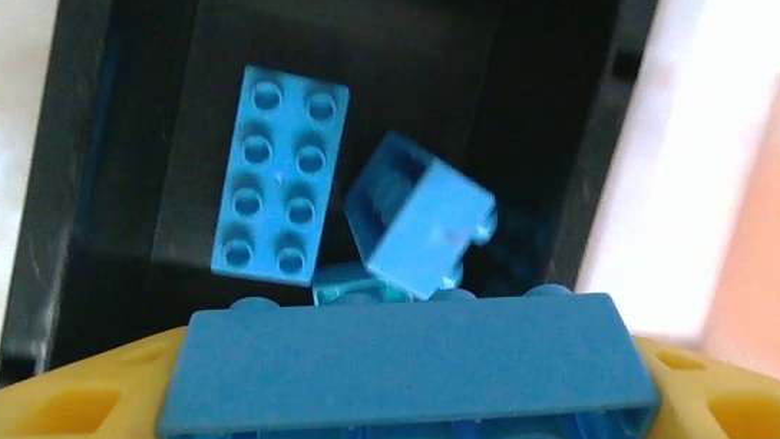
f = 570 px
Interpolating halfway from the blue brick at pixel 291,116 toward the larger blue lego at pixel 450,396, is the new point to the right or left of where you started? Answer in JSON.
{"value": "right"}
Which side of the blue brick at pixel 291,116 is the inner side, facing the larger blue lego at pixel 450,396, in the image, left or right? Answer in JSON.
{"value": "right"}
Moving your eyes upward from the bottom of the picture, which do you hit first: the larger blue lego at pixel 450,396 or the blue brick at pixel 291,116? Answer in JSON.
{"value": "the larger blue lego"}
